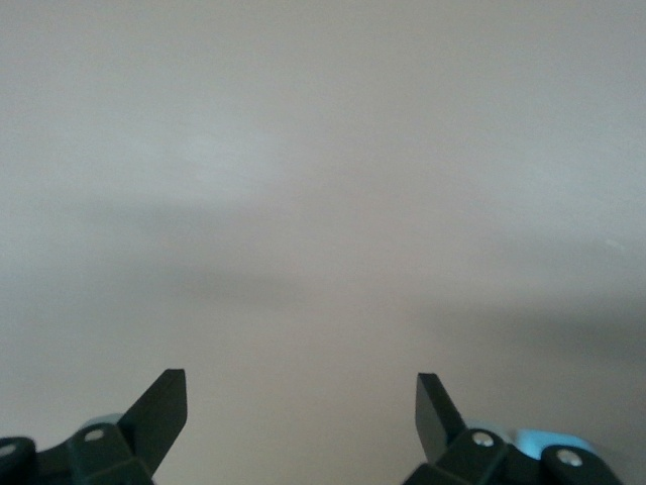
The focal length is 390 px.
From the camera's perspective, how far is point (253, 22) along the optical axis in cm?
42.2

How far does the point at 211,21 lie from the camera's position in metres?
0.43

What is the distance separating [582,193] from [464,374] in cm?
22.4

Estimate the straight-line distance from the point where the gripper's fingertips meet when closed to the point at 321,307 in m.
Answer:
0.28

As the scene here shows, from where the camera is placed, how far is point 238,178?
0.45 meters

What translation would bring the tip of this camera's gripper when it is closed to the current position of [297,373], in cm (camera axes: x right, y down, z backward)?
(-2.4, 8.7, -29.8)

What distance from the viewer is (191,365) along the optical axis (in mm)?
485

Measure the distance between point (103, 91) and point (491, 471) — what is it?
535 millimetres

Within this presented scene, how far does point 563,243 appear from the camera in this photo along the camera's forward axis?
15.60 inches

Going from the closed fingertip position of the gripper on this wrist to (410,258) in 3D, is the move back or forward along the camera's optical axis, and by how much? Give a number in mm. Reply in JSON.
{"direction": "forward", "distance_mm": 260}

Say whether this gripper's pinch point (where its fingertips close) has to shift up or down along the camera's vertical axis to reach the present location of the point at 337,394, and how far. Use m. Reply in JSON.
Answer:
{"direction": "down", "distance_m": 0.111}

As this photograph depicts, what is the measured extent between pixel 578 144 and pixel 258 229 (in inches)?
13.51

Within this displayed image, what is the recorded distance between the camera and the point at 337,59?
412 millimetres

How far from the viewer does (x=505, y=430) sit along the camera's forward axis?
430mm

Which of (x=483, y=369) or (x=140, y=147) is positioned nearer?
(x=483, y=369)

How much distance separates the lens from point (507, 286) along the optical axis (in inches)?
16.18

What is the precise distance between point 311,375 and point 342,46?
36.6 centimetres

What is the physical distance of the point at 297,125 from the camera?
1.404 ft

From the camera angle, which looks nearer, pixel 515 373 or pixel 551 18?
pixel 551 18

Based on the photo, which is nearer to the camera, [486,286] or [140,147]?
[486,286]

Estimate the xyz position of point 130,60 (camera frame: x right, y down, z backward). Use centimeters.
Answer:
(-22.7, -21.7, -45.1)

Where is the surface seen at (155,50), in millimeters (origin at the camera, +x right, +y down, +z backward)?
(-195, -225, -445)

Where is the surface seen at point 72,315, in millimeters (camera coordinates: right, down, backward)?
(-332, 90, -507)

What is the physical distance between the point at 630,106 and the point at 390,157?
0.758ft

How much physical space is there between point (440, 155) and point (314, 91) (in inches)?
5.94
